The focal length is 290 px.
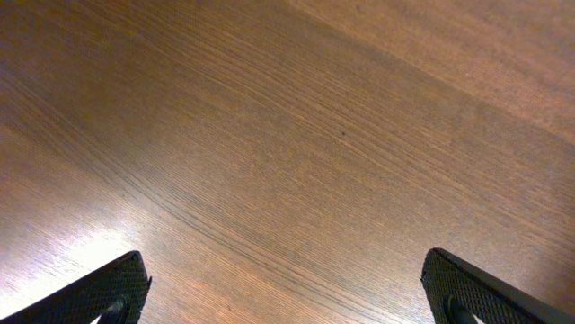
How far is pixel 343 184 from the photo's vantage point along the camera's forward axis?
12.21 inches

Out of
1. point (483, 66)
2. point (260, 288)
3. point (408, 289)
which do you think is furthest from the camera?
point (260, 288)

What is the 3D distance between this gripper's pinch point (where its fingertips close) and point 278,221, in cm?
23.0

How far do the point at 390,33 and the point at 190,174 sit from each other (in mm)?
260

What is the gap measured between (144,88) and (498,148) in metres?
0.381

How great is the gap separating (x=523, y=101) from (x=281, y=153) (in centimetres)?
24.3

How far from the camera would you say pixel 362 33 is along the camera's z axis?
0.294 m

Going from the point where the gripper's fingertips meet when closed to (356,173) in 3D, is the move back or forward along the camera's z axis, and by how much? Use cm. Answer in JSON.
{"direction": "forward", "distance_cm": 21.2}

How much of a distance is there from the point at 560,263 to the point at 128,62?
503mm

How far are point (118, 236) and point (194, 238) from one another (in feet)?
0.322

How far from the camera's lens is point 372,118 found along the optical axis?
300mm

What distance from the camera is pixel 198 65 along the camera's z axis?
320 mm

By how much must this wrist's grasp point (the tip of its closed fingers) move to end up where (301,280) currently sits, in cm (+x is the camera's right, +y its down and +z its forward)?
(1.6, 9.8, 23.0)

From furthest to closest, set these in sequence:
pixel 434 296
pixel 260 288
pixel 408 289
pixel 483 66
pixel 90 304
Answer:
pixel 260 288, pixel 408 289, pixel 483 66, pixel 434 296, pixel 90 304

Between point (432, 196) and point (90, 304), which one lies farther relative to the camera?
point (432, 196)

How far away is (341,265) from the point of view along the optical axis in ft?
1.043

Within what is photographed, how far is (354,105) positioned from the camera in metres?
0.302

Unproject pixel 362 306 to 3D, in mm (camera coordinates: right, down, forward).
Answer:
(82, 158, 319)

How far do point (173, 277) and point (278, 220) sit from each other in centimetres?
14.8

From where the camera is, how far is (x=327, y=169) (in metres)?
0.311

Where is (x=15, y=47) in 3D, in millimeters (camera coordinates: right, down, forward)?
(-327, -138, 347)

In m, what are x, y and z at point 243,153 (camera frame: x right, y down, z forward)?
(-0.049, -0.010, 0.322)

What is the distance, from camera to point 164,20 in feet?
1.052

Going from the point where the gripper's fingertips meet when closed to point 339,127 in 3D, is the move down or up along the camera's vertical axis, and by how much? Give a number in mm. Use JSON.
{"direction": "up", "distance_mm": 71}

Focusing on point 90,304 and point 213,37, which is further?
point 213,37

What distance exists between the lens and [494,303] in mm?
65

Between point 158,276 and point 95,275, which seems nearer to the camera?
point 95,275
